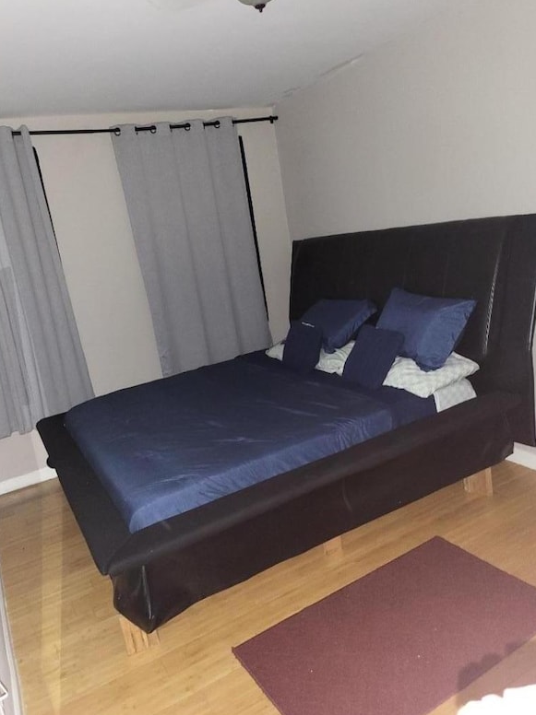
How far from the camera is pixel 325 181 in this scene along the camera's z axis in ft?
13.8

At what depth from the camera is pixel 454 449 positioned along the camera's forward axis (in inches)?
108

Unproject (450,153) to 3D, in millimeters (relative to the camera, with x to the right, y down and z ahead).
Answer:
(1008, -1129, 3164)

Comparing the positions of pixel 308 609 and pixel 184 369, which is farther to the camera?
pixel 184 369

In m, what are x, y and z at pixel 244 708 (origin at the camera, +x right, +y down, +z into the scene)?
(-0.08, 1.15, 1.91)

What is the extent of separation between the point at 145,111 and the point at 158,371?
1.90 meters

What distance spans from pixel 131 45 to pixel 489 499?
111 inches

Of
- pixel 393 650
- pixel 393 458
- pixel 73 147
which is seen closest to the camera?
pixel 393 650

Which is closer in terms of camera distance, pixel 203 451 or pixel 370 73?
pixel 203 451

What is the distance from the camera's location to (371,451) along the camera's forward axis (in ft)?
8.14

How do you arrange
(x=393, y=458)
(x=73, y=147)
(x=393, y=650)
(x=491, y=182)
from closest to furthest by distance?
1. (x=393, y=650)
2. (x=393, y=458)
3. (x=491, y=182)
4. (x=73, y=147)

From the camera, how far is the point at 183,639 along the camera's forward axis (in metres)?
2.28

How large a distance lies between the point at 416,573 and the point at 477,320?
1.30 metres

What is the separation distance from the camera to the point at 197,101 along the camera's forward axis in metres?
3.99

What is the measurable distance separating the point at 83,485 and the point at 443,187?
8.17 feet

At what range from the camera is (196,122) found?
421 cm

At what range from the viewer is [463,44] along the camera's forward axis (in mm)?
2925

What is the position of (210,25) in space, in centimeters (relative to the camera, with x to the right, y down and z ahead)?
(-26, -152, 261)

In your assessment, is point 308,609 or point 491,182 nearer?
point 308,609

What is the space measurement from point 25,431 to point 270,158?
2.81 meters

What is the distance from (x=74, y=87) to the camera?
3218mm

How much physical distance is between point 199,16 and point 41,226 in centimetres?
188

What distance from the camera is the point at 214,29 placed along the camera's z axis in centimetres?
267
